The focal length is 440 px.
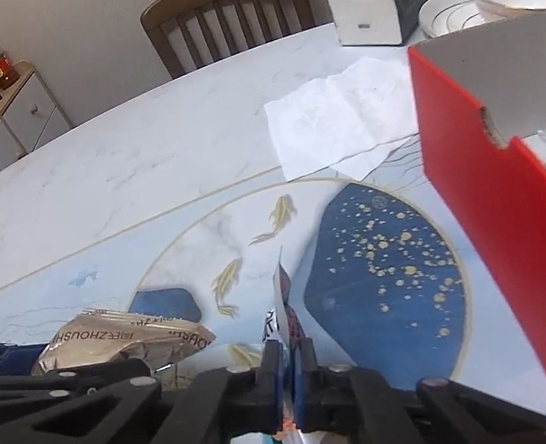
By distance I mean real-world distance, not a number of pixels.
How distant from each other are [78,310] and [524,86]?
1.333ft

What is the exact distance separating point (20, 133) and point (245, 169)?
0.849 m

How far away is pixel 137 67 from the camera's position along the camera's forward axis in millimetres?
1199

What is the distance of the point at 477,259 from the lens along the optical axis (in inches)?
10.18

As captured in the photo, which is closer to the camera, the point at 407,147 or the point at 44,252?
the point at 407,147

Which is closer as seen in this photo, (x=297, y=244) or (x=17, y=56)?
(x=297, y=244)

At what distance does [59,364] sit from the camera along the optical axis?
189mm

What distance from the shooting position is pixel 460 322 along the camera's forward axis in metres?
0.234

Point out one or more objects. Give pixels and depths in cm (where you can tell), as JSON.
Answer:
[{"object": "red open box", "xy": [535, 221], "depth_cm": 16.9}, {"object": "silver sausage pouch", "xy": [285, 315]}]

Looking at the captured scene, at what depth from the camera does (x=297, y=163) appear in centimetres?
38.3

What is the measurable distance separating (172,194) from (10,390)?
304 millimetres

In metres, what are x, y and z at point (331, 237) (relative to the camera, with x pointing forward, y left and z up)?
(0.313, -0.042, -0.011)

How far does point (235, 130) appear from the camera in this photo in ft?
1.504

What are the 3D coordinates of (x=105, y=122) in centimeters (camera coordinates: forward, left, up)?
(60.9, 24.9, 15.0)

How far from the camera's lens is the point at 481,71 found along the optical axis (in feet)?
0.883

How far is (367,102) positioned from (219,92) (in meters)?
0.210

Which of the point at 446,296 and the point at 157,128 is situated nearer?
the point at 446,296

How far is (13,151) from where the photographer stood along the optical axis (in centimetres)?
91.0
